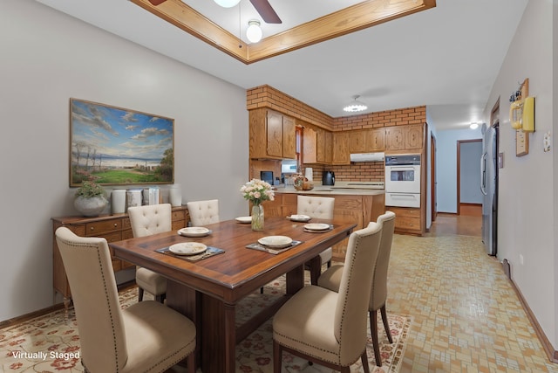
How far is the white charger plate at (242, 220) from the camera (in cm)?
258.9
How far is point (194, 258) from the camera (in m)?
1.544
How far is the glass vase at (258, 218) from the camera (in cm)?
221.3
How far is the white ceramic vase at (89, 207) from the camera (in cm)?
237.1
